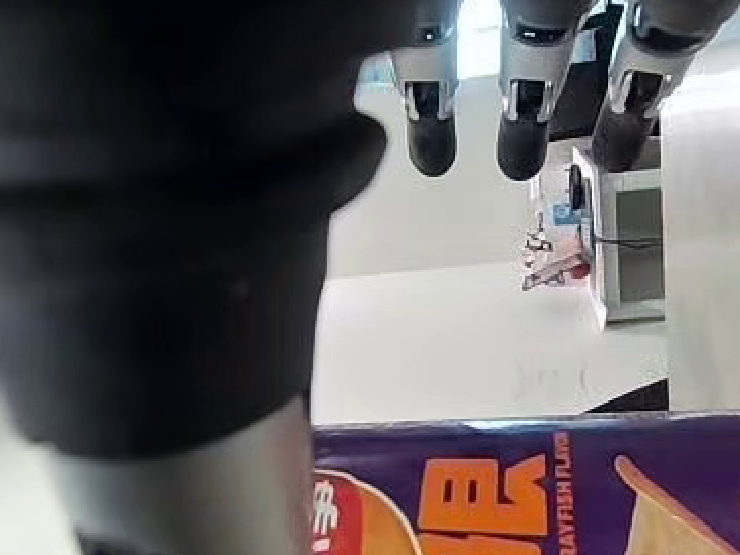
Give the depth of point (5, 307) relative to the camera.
5.6 cm
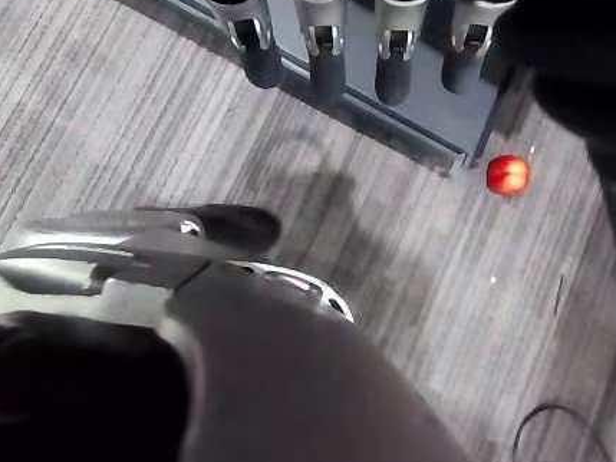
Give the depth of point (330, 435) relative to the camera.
11.2 cm
